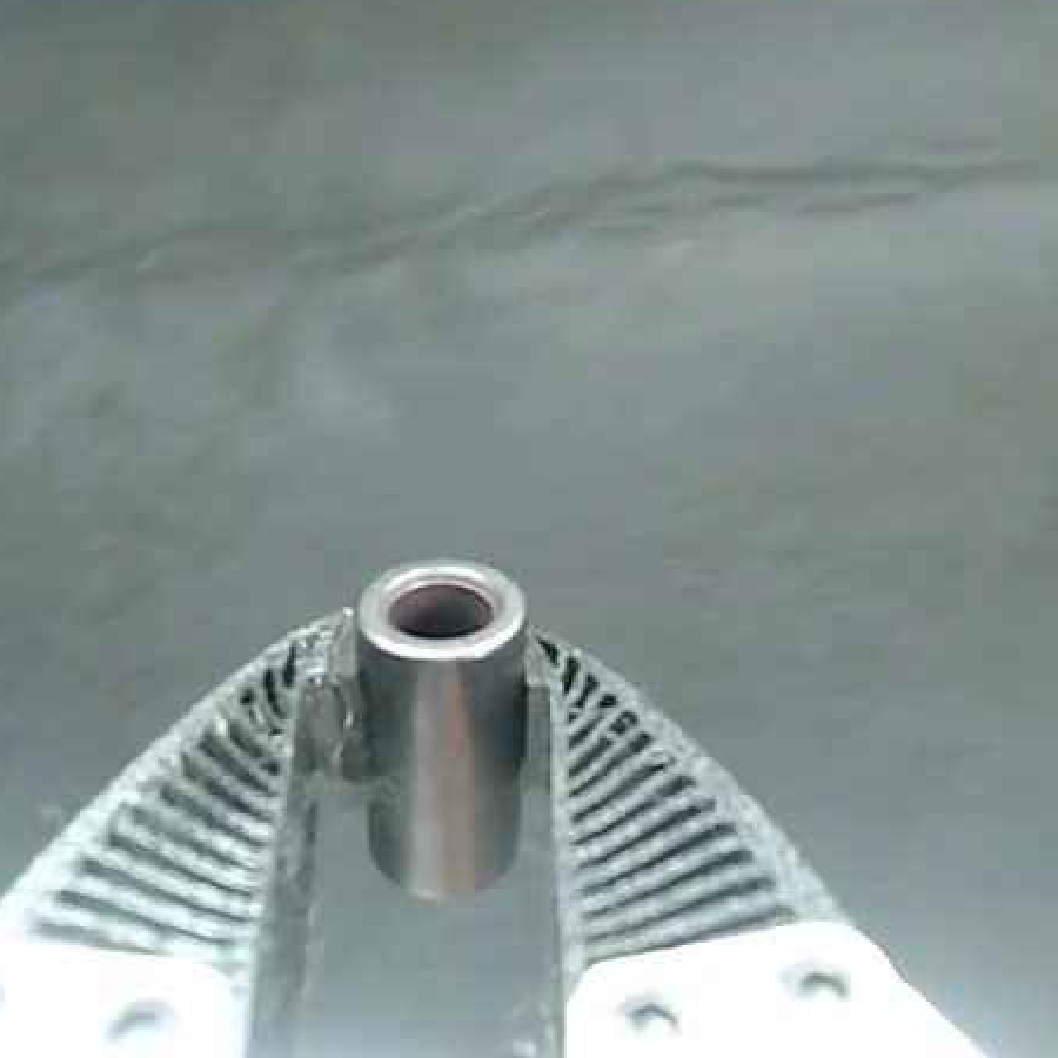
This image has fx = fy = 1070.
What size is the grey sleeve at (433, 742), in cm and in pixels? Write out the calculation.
Real size ≈ 4.2 cm
Edges: (424, 896), (445, 563)
Size in pixels = √((445 − 424)² + (896 − 563)²) = 334 px
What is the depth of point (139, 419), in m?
0.216
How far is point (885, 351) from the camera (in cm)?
26.2
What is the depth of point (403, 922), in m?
0.194
